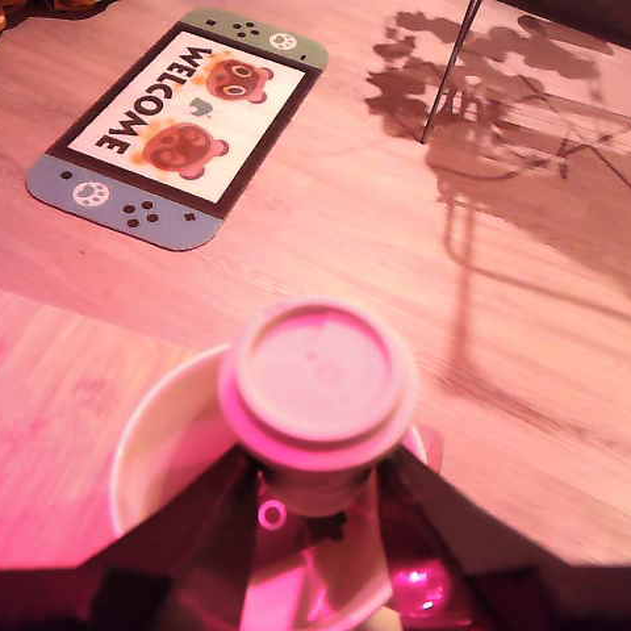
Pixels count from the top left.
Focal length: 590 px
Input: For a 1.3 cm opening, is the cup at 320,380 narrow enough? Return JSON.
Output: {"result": false}
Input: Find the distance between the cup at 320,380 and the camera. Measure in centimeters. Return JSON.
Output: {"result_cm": 9.9}
